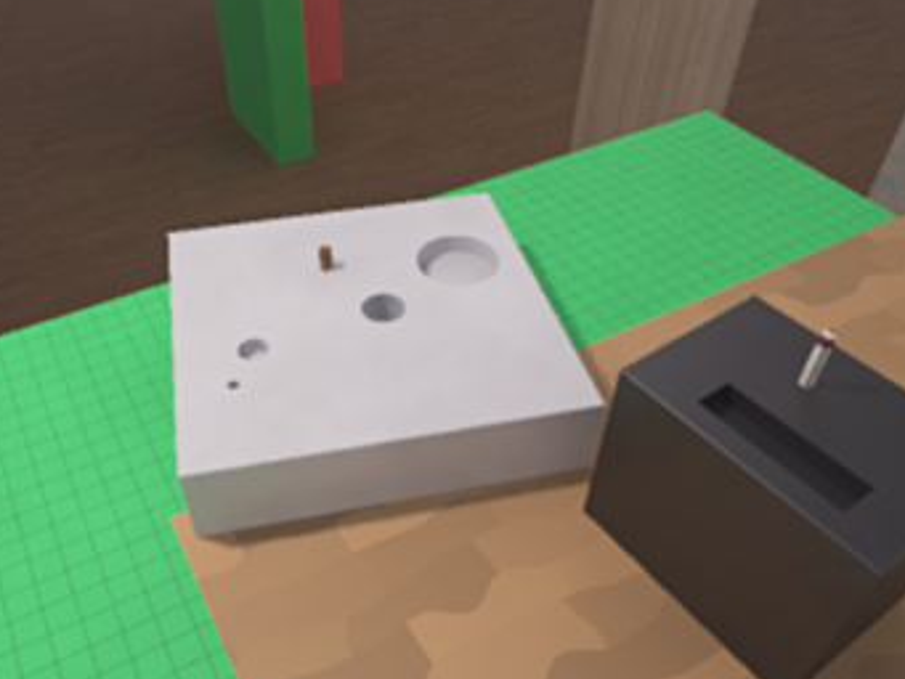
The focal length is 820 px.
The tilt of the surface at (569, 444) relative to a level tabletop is 90°.
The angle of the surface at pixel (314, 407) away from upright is 90°.
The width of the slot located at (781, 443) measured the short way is 0.015 m.
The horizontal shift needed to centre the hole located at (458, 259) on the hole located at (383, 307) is 0.047 m.
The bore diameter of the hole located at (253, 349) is 0.013 m.
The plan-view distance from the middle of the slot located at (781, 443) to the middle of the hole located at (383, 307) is 0.160 m.
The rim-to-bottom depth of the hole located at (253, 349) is 0.007 m.
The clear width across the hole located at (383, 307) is 0.019 m.
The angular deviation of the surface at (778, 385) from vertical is 90°.
